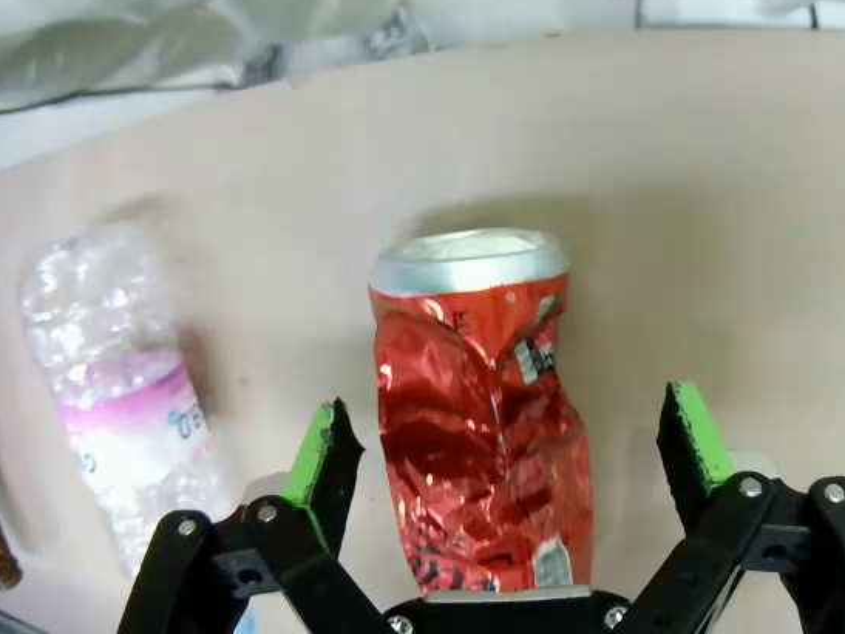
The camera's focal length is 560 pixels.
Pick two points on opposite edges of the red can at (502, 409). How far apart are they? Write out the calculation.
Real span ≈ 5.0 cm
Endpoints: (379, 422), (571, 402)
Apparent span = √((571 − 379)² + (422 − 402)²) = 193 px
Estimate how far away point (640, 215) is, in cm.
15.8
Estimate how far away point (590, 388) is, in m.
0.17
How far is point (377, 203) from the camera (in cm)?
16.3
